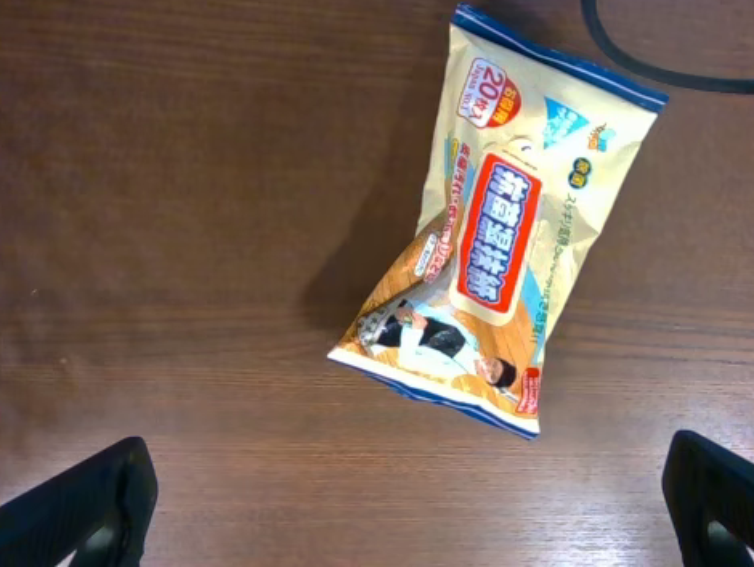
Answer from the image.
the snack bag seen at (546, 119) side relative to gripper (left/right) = right
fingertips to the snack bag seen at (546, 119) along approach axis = 9.5 inches
